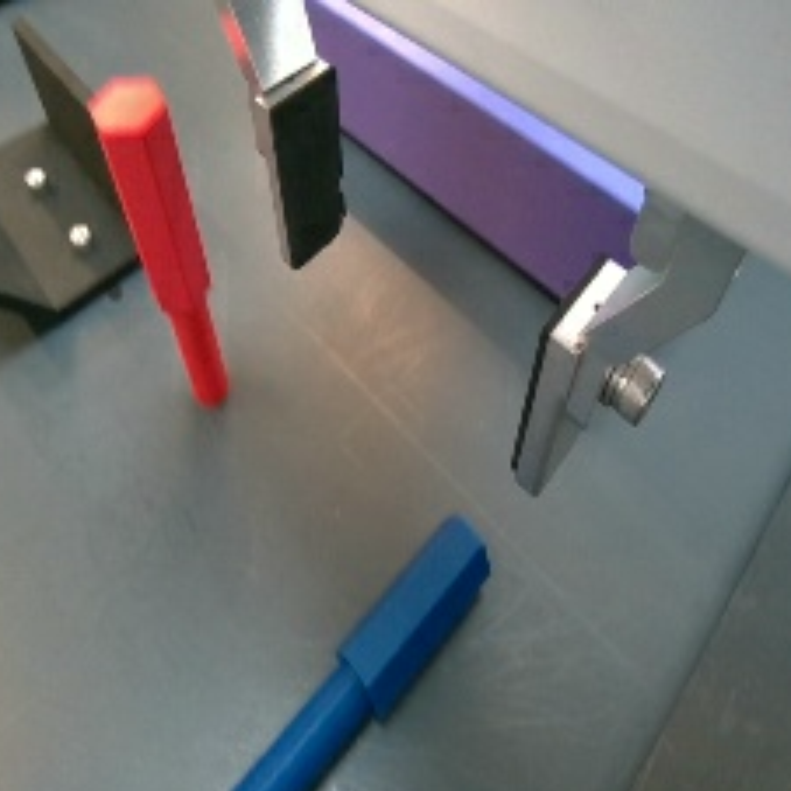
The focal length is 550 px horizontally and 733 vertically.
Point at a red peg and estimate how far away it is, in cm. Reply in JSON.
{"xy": [131, 120], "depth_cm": 15.7}
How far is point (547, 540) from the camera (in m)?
0.21
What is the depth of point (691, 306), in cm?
8.9
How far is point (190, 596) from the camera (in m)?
0.20
